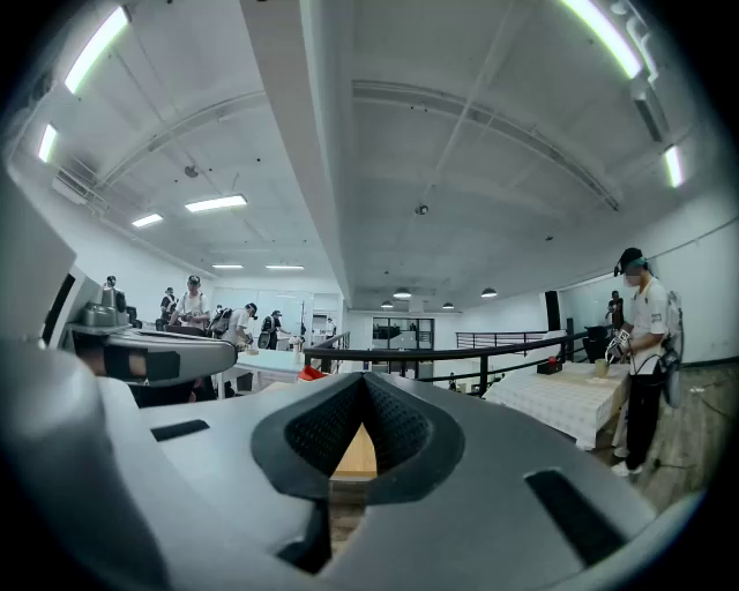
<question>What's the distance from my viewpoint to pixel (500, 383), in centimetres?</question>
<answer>That's 109.3 centimetres.</answer>
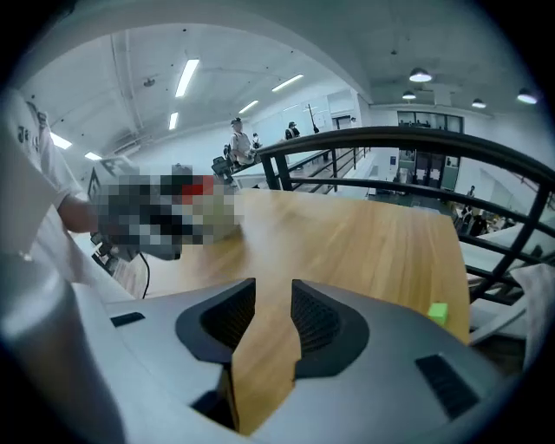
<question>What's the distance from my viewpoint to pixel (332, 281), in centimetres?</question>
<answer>That's 24.5 centimetres.</answer>
